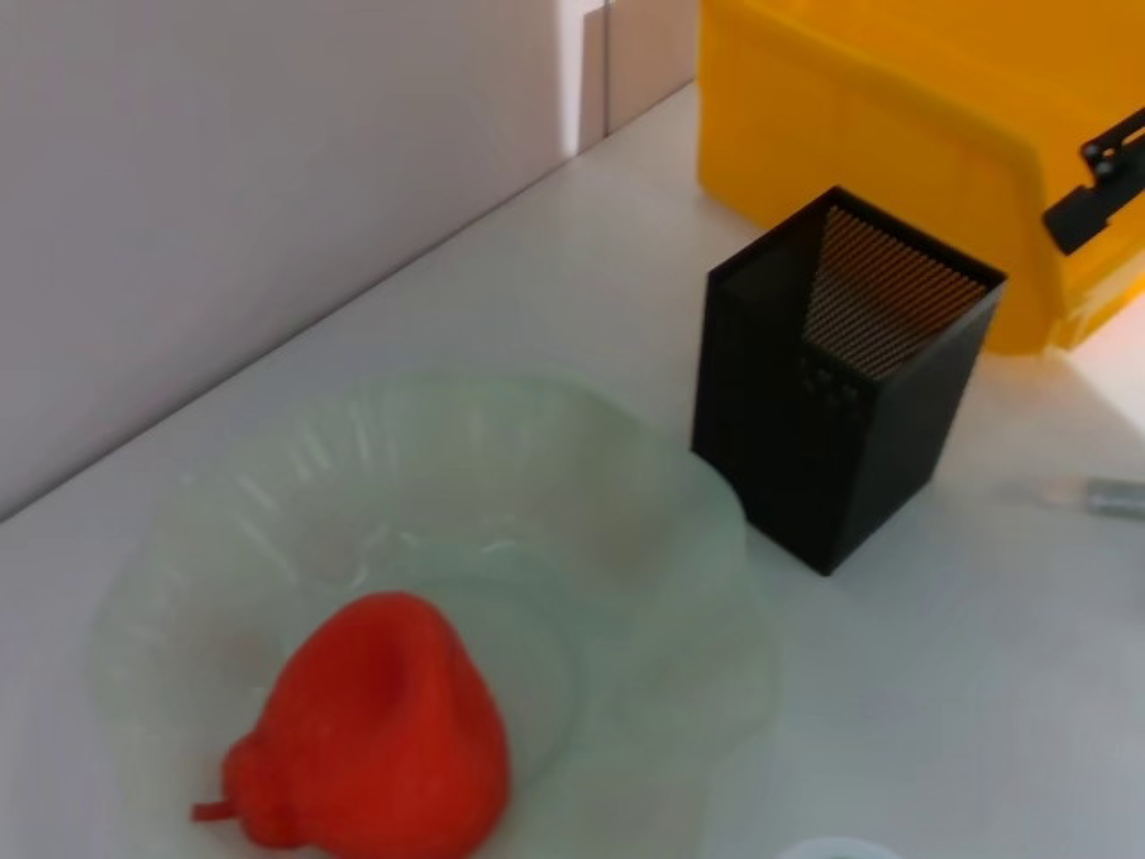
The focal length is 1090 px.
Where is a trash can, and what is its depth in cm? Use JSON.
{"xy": [895, 127], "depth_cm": 44.1}
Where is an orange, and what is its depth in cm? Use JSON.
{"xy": [367, 750], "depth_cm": 30.7}
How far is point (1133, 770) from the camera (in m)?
0.364
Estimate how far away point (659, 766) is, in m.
0.345
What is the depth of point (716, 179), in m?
0.554
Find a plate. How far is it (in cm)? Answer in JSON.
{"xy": [689, 571], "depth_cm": 37.8}
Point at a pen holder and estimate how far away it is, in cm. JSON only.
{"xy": [841, 405], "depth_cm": 35.1}
